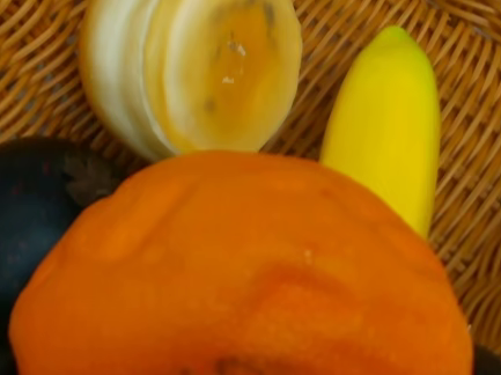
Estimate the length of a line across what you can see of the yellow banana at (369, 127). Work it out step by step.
Real span: about 3.2 cm
Endpoints: (329, 123), (439, 135)
Span in the image = sqrt((439 - 329)^2 + (135 - 123)^2) = 111 px
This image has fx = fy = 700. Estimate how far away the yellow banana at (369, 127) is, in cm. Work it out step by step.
Depth = focal length * real span / span in the image = 700 * 3.2 / 111 = 20.2 cm
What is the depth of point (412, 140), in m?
0.199
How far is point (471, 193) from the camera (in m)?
0.236
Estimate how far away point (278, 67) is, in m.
0.212
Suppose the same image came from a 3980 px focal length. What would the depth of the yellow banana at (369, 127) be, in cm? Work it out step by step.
Depth = focal length * real span / span in the image = 3980 * 3.2 / 111 = 114.7 cm
